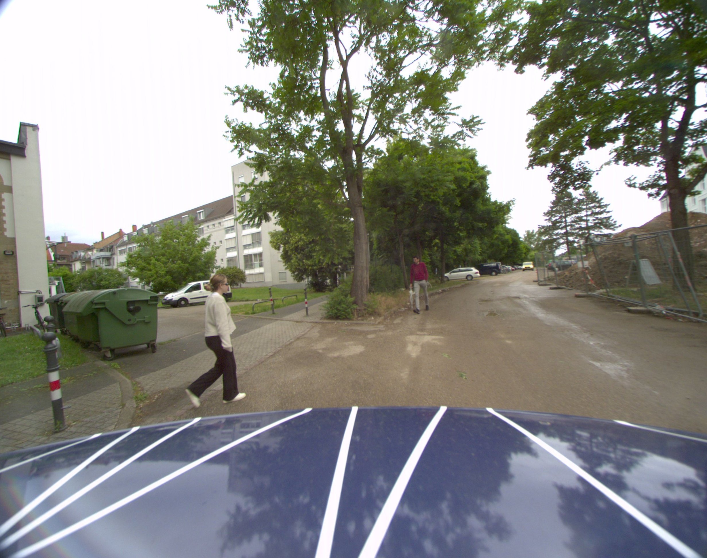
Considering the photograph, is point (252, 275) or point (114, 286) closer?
point (252, 275)

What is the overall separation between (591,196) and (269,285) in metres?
64.6

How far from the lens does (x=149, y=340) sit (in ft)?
18.6

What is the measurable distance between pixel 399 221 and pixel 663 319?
11.8 m

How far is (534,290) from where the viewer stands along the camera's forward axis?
14.1 metres

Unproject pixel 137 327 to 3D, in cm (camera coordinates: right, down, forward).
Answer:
(-452, 100, 552)

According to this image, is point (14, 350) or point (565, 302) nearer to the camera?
point (14, 350)

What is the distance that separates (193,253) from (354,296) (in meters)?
24.6

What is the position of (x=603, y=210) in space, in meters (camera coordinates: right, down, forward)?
(49.50, -13.55, 51.35)

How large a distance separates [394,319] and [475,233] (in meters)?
15.8

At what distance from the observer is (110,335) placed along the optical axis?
17.2 feet

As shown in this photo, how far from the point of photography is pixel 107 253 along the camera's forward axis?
216ft

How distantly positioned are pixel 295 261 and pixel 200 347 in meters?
20.3

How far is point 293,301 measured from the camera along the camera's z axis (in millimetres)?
15872

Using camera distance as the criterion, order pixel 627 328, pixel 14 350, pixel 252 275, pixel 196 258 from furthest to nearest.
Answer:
pixel 252 275 → pixel 196 258 → pixel 14 350 → pixel 627 328

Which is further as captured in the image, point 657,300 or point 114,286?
point 114,286

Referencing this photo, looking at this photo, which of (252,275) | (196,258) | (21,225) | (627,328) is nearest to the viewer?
(627,328)

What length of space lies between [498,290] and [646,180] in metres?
7.51

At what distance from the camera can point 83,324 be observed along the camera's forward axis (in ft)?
20.6

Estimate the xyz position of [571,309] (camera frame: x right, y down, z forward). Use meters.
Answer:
(6.97, 0.95, 8.35)

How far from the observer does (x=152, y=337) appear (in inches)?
227

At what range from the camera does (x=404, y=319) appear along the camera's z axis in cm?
855

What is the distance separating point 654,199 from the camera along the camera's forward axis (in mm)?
10235
